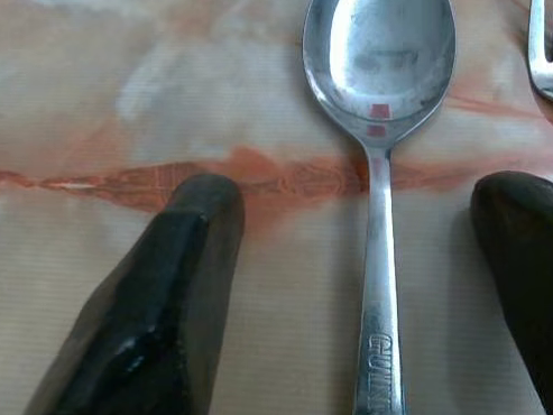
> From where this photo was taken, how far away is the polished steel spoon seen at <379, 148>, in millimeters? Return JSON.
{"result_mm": 111}
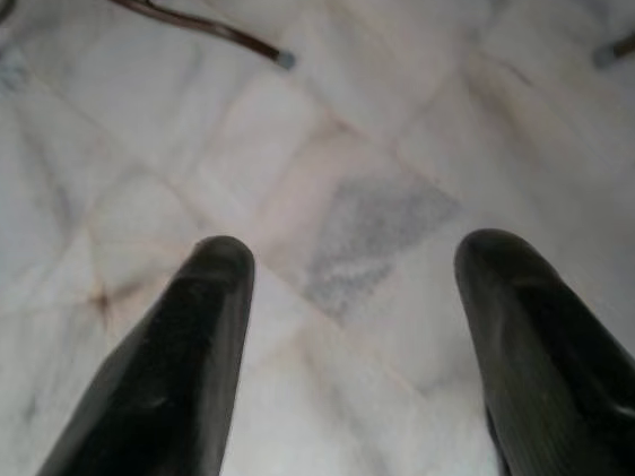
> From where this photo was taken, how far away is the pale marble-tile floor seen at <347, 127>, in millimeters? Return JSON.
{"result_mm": 698}
